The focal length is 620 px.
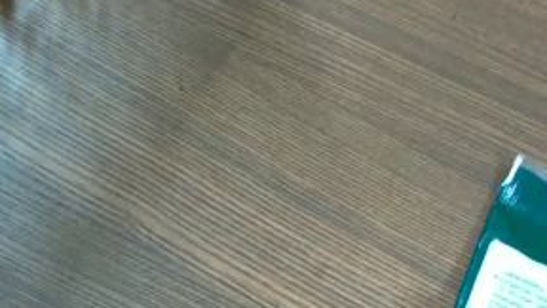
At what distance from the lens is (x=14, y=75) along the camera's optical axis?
0.932 feet

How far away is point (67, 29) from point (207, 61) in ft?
0.23

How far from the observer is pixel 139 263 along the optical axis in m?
0.28

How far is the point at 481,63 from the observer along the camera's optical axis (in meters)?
0.32

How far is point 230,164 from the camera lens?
29.1 cm

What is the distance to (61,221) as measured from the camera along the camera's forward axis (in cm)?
27.4

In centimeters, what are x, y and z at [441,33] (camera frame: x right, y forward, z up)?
(8.7, 32.1, 6.3)

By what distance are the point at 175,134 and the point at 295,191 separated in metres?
0.06

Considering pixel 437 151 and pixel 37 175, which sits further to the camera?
pixel 437 151

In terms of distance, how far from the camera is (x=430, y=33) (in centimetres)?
32.0

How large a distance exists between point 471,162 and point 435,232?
40 millimetres

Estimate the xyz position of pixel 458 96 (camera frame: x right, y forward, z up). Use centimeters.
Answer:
(9.3, 31.5, 3.0)

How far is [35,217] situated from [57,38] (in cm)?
8.6

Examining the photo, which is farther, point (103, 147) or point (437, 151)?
point (437, 151)

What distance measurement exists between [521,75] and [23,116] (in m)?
0.25

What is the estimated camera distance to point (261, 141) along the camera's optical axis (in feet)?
0.97

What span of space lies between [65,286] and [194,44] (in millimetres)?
127

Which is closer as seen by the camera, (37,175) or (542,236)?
(37,175)

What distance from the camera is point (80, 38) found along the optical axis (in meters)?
0.29

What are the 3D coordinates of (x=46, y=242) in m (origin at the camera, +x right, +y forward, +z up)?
(-0.101, 0.272, -0.039)

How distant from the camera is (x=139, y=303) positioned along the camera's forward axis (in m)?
0.27
